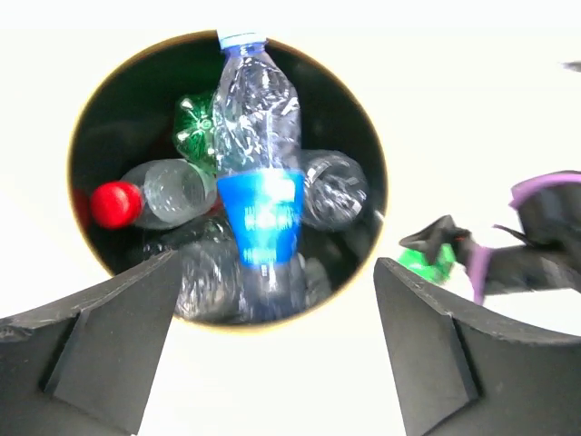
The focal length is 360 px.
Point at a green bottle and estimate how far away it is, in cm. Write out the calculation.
Pixel: (192, 136)
Endpoints: (191, 95), (194, 163)
Size in the image = √((194 − 191)² + (163 − 95)²) = 68 px
Real size ≈ 5.7 cm
Distance from the camera = focal length × real size / size in the image = 360 × 5.7 / 68 = 30.2 cm
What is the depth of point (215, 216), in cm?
35.4
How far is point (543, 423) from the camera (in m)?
0.055
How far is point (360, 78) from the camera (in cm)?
61.6
